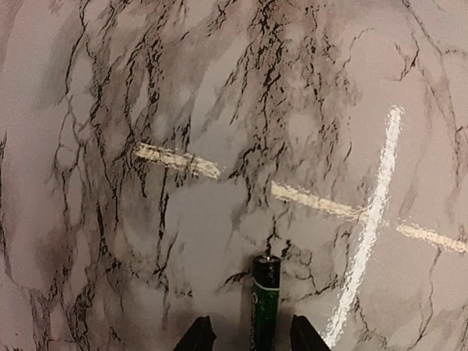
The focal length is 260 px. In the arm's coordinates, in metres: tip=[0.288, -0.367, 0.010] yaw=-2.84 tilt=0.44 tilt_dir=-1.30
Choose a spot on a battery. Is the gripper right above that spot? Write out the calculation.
Battery: pixel (265, 265)
Going straight down, the gripper lands at: (251, 328)
Gap right in the image ≈ 0.005 m
Gap up in the image ≈ 0.028 m
Image right, in the arm's axes = (cos(yaw), sin(yaw)) = (cos(-2.84), sin(-2.84)) = (-0.955, -0.297)
Image up, in the arm's axes = (-sin(yaw), cos(yaw)) = (0.297, -0.955)
Move = gap right · image right + gap up · image up = 0.005 · (-0.955, -0.297) + 0.028 · (0.297, -0.955) = (0.004, -0.028) m
Target = tip + move = (0.288, -0.367) + (0.004, -0.028) = (0.292, -0.395) m
Length of the move = √(0.004² + (-0.028)²) = 0.028 m
Lined up (within 0.02 m)? 0.028 ≥ 0.02, so no
